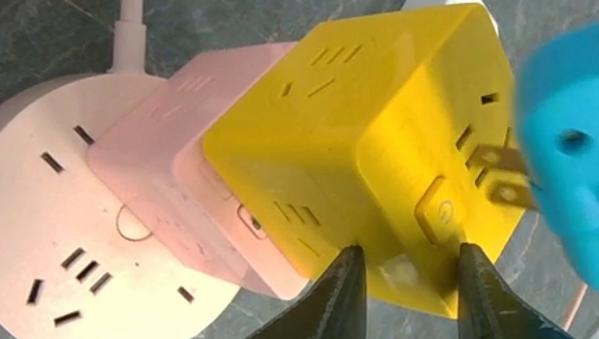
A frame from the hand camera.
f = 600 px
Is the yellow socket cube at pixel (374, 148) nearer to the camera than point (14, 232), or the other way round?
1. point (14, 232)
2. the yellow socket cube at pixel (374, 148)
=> 2.
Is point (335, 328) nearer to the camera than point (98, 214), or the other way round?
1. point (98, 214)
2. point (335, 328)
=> 2.
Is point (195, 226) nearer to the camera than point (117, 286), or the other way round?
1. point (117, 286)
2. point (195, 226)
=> 2.
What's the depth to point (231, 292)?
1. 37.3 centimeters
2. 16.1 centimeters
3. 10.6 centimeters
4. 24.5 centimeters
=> 4.
